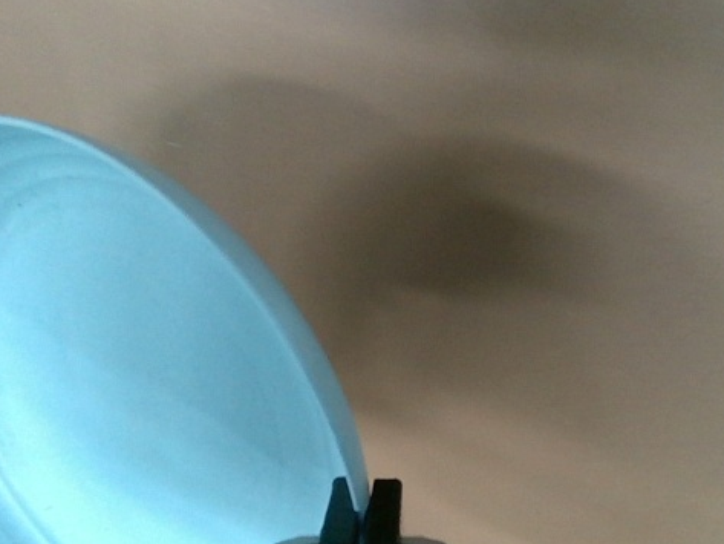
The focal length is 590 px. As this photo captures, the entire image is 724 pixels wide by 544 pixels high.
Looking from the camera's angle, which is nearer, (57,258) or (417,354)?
(57,258)

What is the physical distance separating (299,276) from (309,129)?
0.077 meters

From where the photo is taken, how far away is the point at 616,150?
0.207m

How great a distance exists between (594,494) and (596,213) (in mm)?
145

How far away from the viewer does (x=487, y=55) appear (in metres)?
0.214

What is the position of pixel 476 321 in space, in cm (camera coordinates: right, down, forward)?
(5.2, 2.2, 26.6)

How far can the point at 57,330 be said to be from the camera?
207 mm

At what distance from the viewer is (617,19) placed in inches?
7.46

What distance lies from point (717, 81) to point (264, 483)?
196mm

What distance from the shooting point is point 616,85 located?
0.649 feet

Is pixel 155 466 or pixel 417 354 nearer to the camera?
pixel 155 466

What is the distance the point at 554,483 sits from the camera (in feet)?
0.939

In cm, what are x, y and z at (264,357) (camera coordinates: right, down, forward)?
(-2.8, 2.5, 17.1)

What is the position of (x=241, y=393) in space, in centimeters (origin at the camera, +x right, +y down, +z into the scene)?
(-3.7, 3.7, 18.4)

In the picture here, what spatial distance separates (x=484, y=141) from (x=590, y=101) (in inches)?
1.65

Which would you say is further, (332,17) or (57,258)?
(332,17)

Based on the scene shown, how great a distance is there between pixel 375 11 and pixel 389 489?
0.568 feet

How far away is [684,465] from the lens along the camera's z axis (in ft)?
0.813

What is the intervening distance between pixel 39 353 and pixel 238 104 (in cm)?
13.4

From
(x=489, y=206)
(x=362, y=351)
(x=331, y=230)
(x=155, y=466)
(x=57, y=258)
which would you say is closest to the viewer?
(x=57, y=258)

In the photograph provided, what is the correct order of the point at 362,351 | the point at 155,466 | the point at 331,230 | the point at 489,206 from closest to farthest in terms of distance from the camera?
the point at 155,466 → the point at 489,206 → the point at 331,230 → the point at 362,351

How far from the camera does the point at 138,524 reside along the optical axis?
227 mm

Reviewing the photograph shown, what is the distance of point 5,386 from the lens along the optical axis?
0.738ft
